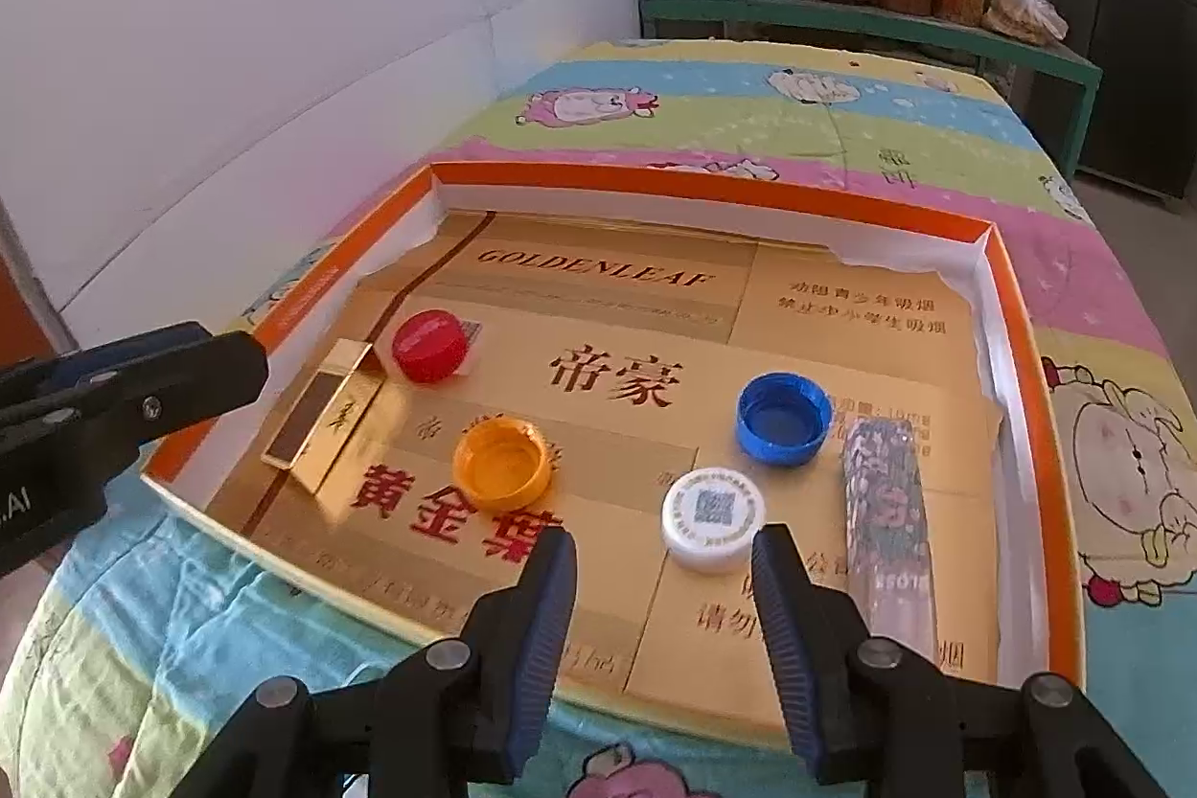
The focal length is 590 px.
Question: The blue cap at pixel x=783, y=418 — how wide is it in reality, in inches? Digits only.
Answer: 1.2

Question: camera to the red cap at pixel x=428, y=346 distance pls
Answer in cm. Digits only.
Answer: 21.1

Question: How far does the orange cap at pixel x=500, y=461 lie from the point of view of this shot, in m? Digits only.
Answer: 0.185

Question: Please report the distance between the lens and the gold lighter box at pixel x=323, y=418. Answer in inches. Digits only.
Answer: 7.3

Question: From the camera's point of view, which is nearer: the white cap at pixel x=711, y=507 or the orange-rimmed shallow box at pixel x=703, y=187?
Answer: white cap

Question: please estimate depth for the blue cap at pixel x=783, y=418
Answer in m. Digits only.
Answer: 0.192

